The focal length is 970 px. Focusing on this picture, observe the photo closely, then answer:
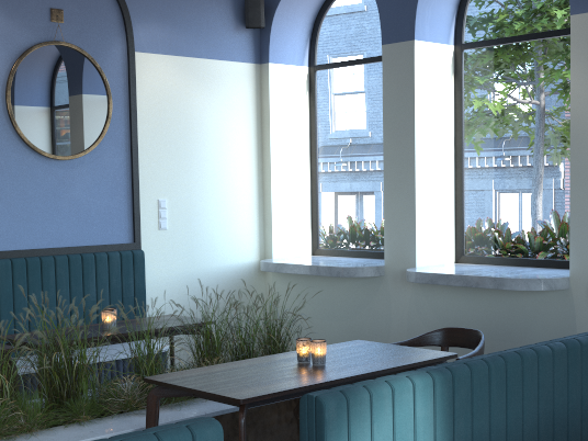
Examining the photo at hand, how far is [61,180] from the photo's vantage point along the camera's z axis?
7.18 meters

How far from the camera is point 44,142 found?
707cm

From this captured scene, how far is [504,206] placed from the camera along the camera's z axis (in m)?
7.28

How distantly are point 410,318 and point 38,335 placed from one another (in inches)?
128

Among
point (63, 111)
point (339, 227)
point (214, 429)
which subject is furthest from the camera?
point (339, 227)

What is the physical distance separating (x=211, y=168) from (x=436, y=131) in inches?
75.6

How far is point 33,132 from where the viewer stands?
7.01 m

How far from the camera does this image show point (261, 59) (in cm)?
847

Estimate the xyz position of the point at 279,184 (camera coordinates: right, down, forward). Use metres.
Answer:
(-0.13, -0.31, 8.50)

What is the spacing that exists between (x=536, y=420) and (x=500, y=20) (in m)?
4.13

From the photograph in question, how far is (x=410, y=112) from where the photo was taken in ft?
23.8

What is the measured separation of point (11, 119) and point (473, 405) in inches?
175

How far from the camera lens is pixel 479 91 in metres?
7.41

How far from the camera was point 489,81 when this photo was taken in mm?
7341

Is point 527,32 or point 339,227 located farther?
point 339,227

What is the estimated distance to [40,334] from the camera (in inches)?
189

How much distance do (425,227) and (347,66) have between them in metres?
1.81

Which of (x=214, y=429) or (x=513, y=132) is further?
(x=513, y=132)

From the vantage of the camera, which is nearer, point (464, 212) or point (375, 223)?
point (464, 212)

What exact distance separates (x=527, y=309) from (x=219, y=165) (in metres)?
2.93

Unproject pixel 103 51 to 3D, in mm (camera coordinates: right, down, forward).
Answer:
(-1433, -1273, 7412)

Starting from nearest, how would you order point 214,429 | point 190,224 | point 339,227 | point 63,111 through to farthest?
point 214,429, point 63,111, point 190,224, point 339,227

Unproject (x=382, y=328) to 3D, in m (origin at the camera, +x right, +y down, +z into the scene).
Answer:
(0.69, 0.84, 7.55)
